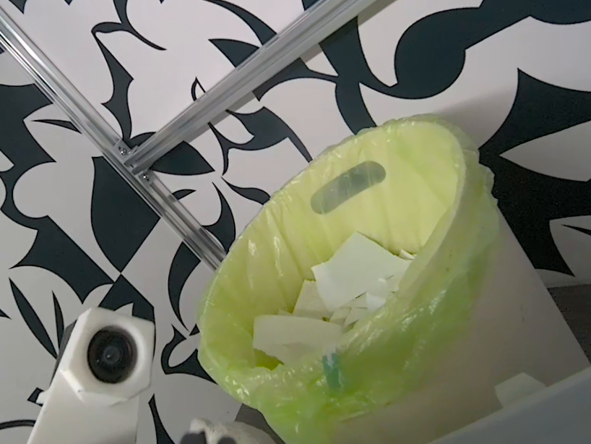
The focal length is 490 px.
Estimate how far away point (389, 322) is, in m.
0.276
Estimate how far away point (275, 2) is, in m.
0.546
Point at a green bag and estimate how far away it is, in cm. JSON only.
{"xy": [402, 184], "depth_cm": 48.2}
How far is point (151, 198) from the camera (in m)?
0.879
